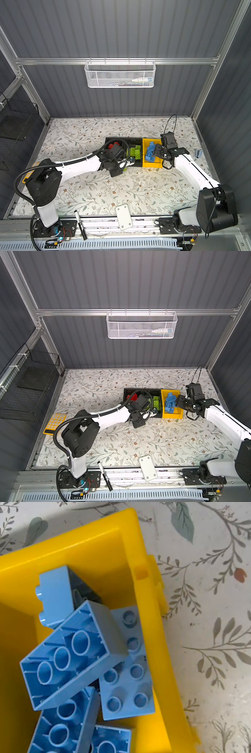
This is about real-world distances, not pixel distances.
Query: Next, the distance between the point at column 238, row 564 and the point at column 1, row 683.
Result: 7.2 inches
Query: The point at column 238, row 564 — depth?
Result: 8.4 inches
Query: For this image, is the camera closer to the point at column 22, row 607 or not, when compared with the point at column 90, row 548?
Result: no
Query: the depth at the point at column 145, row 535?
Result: 9.4 inches
